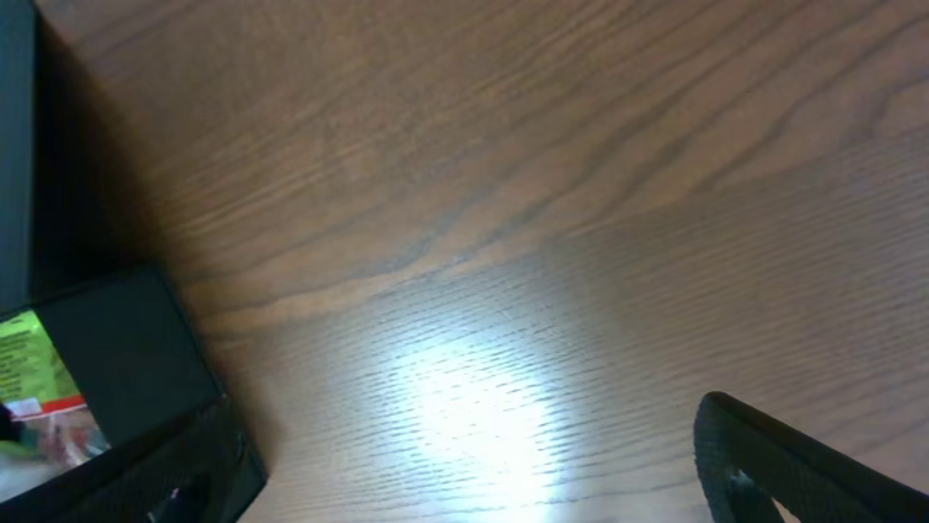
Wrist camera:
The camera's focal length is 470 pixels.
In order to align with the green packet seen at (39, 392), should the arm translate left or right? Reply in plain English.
The side of the gripper that the green packet seen at (39, 392) is on is the left.
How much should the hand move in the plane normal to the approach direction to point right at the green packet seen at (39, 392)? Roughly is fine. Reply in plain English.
To center the green packet seen at (39, 392) on the tool axis, the gripper moves 30 cm to the left and 16 cm down.
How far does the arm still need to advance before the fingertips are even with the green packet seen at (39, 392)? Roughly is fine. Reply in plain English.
In the pointing direction, the distance still to close between the jaws and the green packet seen at (39, 392) is 19 cm.
